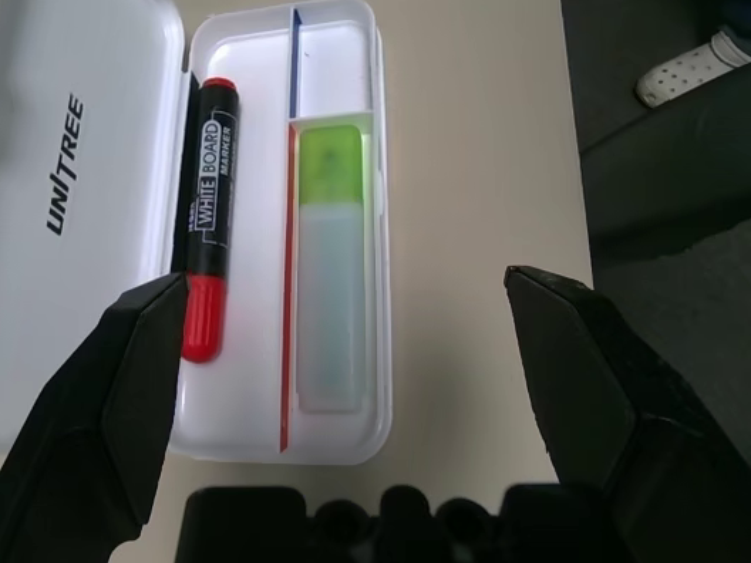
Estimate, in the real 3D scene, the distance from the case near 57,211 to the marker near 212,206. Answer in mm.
I'd say 59 mm.
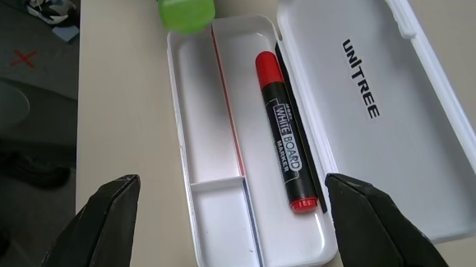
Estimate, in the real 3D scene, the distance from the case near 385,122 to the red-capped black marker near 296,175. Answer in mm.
I'd say 60 mm.
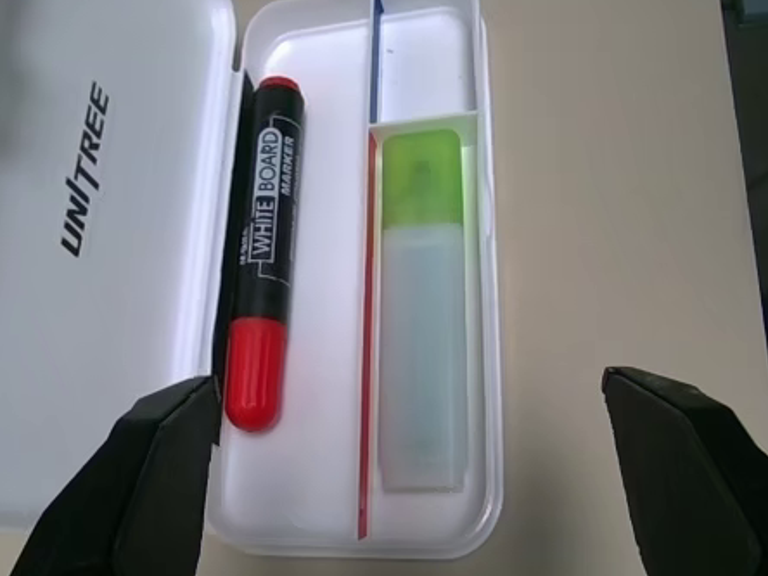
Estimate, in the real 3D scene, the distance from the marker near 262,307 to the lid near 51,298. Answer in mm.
I'd say 60 mm.
